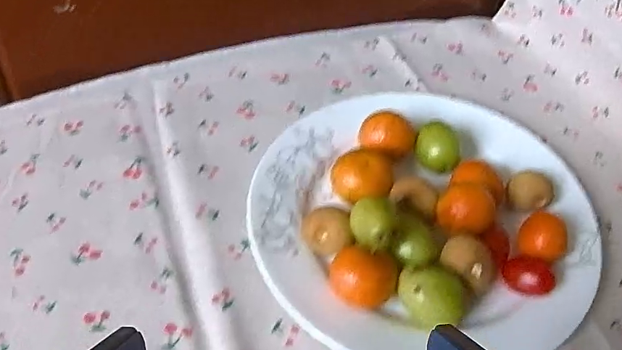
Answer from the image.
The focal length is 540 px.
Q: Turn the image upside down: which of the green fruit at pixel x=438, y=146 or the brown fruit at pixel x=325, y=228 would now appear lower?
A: the green fruit
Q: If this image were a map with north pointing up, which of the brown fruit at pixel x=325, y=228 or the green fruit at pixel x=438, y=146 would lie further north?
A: the green fruit
